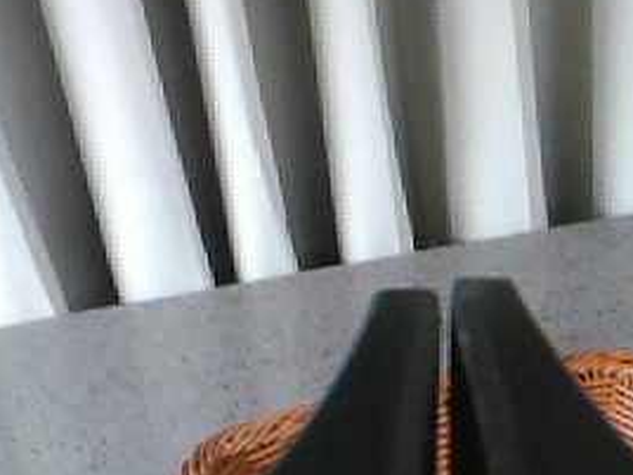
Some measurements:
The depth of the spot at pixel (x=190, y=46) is 73.6 centimetres.
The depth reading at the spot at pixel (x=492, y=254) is 79.0 centimetres.
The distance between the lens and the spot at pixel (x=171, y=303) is 79.6 centimetres.
